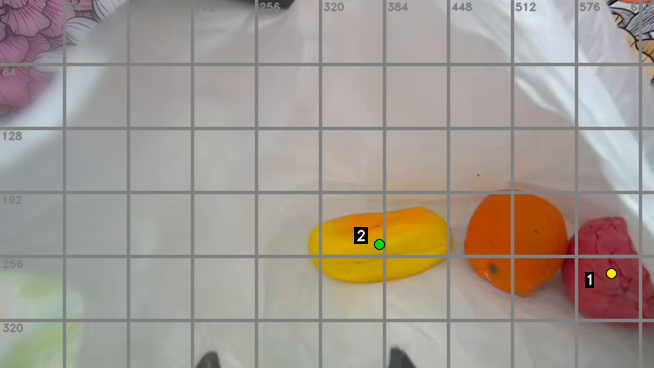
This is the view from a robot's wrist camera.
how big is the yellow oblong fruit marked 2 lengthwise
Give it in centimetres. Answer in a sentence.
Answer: Taking its longest dimension, the yellow oblong fruit marked 2 measures about 12.6 cm.
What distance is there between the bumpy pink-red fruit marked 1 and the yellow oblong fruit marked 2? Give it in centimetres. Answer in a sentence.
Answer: The distance of the bumpy pink-red fruit marked 1 from the yellow oblong fruit marked 2 is about 16.1 cm.
